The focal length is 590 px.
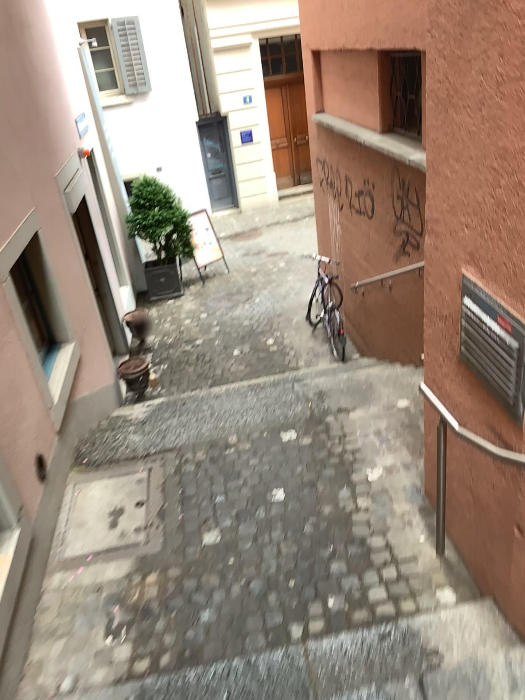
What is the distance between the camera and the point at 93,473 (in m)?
3.96

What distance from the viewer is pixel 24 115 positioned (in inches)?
177

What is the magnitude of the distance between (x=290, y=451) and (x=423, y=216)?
1.90 metres

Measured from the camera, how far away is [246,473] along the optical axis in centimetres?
376

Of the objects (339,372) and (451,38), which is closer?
(451,38)

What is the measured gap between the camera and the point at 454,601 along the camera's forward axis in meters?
2.60

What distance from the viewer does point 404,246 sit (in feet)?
15.9

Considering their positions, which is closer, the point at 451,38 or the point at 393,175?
the point at 451,38

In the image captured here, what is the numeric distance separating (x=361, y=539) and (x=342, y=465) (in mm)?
645

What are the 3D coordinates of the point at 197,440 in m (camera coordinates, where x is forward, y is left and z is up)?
(4.17, 0.46, -0.70)

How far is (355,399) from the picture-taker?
439 centimetres

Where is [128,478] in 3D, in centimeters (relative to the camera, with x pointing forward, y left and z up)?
(386, 88, -90)

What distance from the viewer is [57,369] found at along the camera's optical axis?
4199 mm

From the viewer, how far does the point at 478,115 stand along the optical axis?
1.88m

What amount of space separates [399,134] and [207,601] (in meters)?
3.70

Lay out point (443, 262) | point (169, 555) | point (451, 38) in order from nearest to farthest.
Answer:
1. point (451, 38)
2. point (443, 262)
3. point (169, 555)

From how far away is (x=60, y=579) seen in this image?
10.2ft

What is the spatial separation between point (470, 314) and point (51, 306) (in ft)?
10.7

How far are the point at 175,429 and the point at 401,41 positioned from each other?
316 cm

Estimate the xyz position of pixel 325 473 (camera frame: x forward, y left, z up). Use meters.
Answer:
(3.62, -0.40, -0.81)

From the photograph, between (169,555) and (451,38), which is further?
(169,555)

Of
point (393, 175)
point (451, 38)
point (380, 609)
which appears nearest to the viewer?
point (451, 38)

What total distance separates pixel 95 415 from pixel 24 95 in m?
2.62
